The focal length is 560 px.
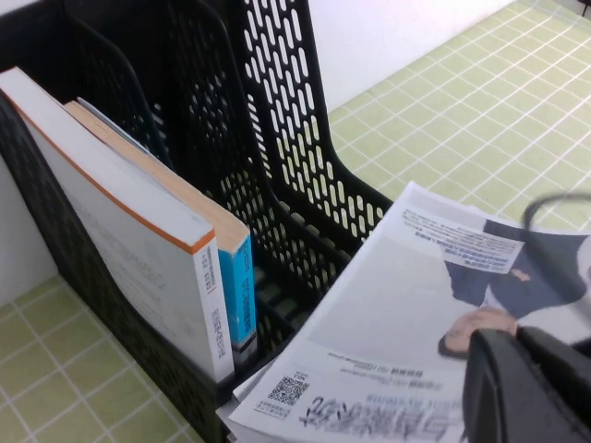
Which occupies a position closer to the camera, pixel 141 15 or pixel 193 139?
pixel 141 15

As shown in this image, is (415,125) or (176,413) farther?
(415,125)

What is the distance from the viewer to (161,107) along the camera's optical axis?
576 millimetres

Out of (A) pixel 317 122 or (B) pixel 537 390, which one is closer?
(B) pixel 537 390

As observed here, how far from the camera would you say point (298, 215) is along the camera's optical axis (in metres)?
0.63

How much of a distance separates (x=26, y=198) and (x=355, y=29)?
0.46 meters

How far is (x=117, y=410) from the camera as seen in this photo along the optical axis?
1.670 ft

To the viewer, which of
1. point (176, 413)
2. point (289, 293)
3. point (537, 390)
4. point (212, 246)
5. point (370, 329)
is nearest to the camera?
point (537, 390)

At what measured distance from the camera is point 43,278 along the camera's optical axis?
1.948 ft

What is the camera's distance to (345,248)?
59.8 cm

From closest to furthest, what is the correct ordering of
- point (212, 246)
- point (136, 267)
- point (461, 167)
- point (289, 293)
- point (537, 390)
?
point (537, 390) → point (212, 246) → point (136, 267) → point (289, 293) → point (461, 167)

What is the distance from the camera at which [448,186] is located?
0.73 metres

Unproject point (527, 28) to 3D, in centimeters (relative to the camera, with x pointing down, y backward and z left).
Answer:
(-35.5, -101.1, -40.9)

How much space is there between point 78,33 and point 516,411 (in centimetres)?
46.7

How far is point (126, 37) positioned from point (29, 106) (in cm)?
17.8

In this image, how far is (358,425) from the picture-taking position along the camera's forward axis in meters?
0.39

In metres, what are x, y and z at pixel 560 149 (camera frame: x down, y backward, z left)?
(-0.107, -0.789, -0.365)

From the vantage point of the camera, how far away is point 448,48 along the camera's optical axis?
947mm

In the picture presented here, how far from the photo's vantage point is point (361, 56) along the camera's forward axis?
0.79m

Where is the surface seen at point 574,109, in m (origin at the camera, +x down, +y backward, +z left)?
(-0.177, -0.854, -0.417)

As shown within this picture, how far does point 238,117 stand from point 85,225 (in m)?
0.19

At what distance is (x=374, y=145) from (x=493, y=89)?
0.25 metres

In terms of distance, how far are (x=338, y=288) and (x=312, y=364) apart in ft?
0.22
